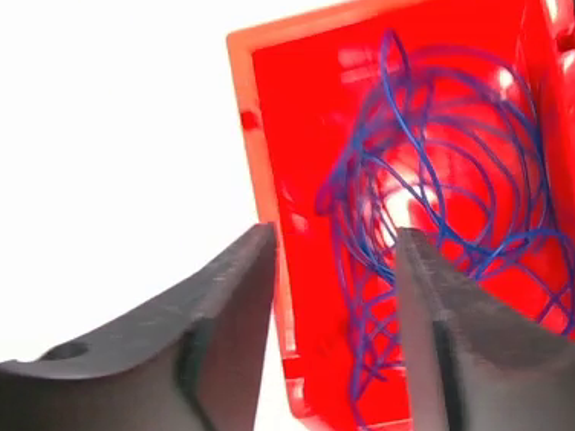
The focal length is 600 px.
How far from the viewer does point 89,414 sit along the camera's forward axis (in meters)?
0.056

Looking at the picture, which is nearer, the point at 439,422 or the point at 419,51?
the point at 439,422

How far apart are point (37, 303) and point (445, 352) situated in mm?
315

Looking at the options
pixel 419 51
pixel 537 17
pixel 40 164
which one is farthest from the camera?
pixel 40 164

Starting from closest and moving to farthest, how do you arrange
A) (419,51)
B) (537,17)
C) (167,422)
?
(167,422) → (537,17) → (419,51)

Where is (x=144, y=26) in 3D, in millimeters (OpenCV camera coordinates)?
(-76, -101, 322)

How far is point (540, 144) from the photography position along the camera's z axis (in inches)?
9.73

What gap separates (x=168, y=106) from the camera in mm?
319

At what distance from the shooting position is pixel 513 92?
0.829 ft

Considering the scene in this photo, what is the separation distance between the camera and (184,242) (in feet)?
1.045

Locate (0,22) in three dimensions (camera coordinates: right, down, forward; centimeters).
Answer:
(-16.3, -11.1, 35.4)

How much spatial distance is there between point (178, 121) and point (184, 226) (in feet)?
0.180

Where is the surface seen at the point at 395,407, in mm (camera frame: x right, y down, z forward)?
(45, 79, 248)

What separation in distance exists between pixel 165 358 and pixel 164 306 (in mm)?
21

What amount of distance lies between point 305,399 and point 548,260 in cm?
12.1

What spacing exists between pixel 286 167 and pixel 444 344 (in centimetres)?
15.0

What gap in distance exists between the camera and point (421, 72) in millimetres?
256

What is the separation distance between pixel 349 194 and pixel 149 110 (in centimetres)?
12.4

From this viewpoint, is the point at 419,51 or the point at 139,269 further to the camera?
the point at 139,269

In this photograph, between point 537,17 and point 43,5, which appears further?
point 43,5

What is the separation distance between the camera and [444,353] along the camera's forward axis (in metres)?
0.081

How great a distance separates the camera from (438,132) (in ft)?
0.873

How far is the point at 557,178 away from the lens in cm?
21.9
